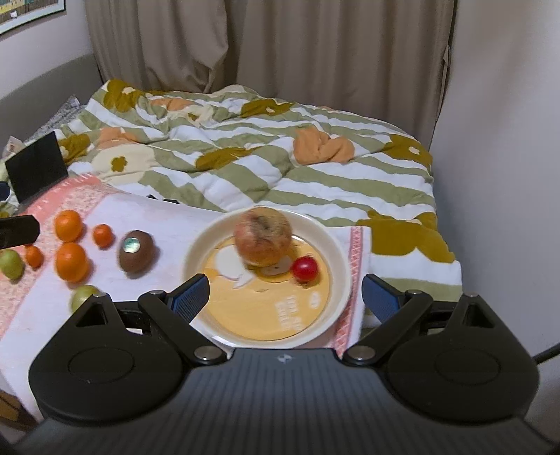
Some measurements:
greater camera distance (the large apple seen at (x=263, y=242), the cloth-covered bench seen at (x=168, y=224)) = cloth-covered bench
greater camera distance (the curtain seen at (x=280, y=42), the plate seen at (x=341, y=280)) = curtain
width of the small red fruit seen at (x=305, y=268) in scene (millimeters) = 33
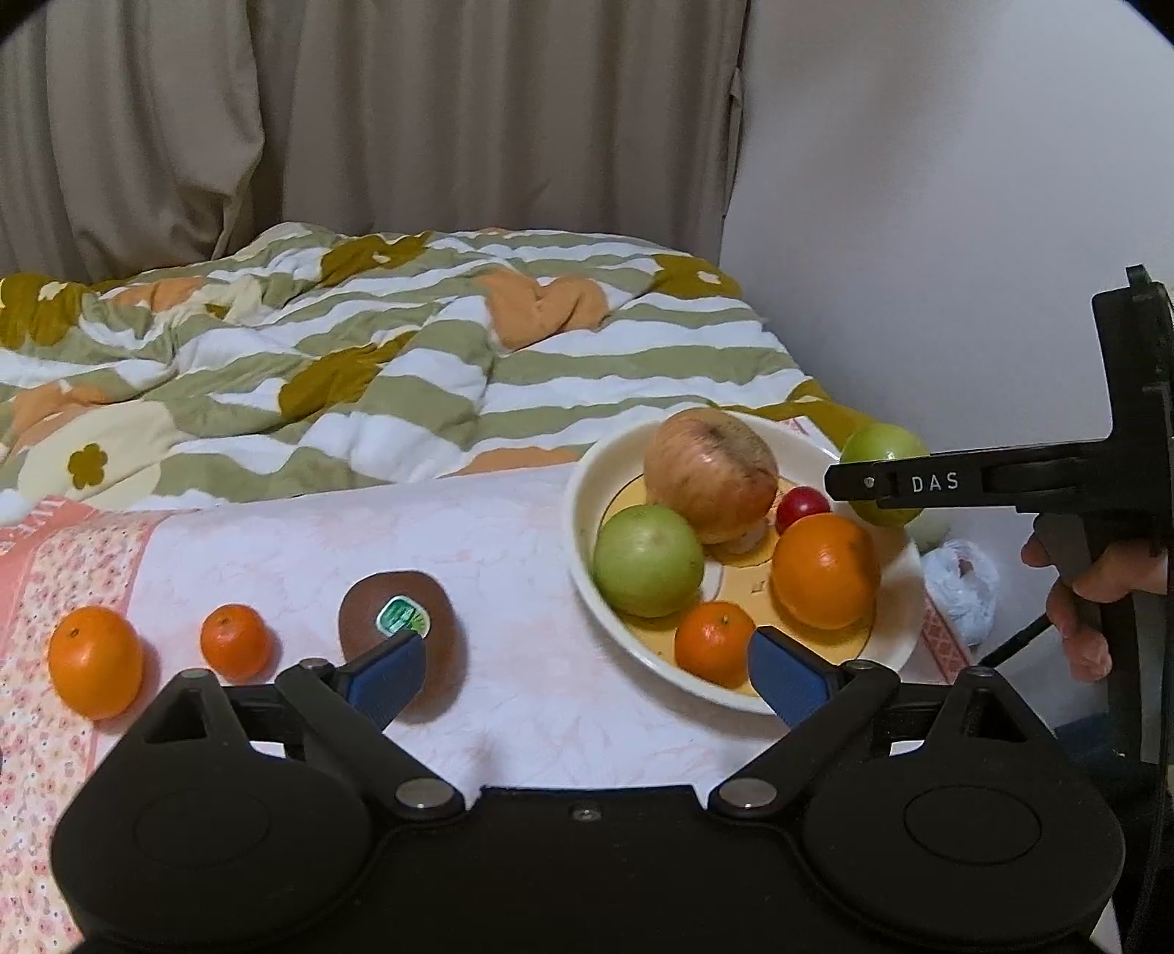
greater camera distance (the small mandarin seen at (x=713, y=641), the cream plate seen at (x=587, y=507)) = cream plate
